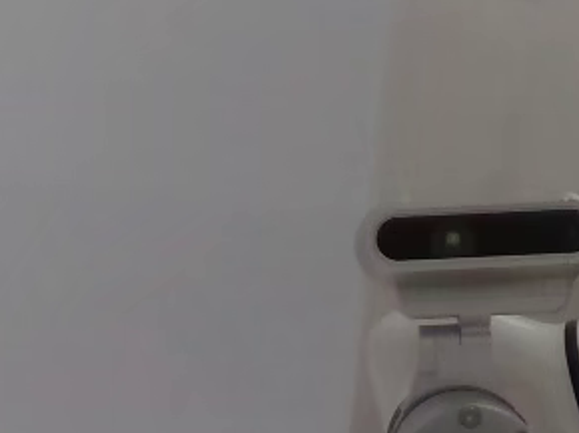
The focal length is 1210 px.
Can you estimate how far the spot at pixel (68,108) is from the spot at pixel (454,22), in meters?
1.02 meters
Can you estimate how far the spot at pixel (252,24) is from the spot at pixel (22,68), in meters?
0.17 meters
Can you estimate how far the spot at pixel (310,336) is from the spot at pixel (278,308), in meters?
0.03 meters
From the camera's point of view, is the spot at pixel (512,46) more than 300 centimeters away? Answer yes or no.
no
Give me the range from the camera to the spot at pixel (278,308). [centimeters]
84 centimeters
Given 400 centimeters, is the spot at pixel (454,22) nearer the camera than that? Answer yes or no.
yes
